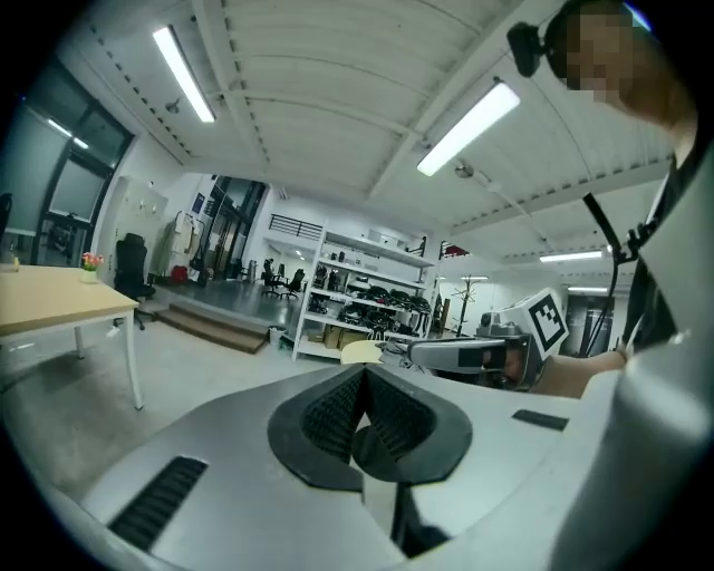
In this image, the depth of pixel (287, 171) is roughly 247.5cm.
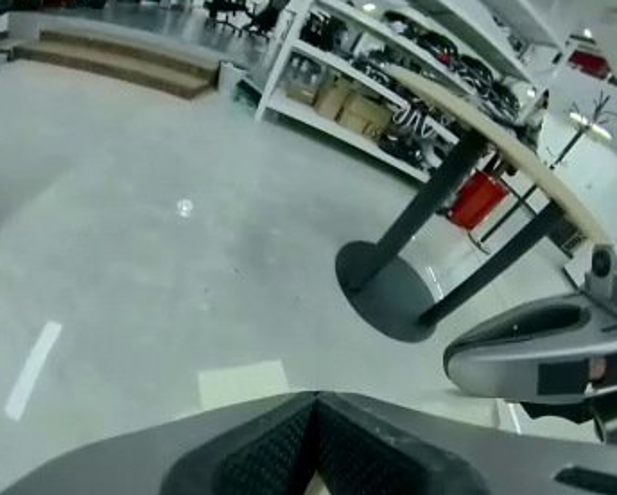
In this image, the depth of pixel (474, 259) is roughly 201.8cm.
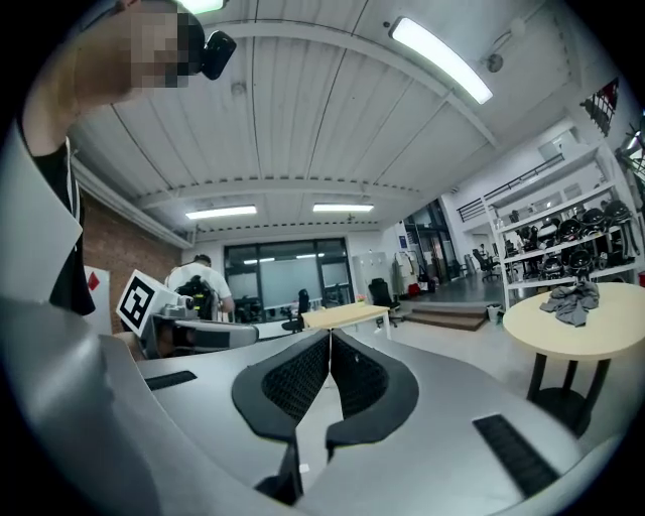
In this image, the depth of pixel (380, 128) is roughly 149.2cm.
